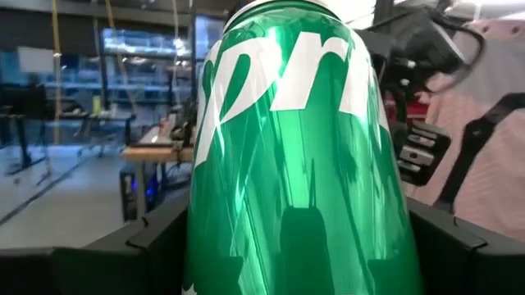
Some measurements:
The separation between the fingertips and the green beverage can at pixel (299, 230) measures 0.047 m.
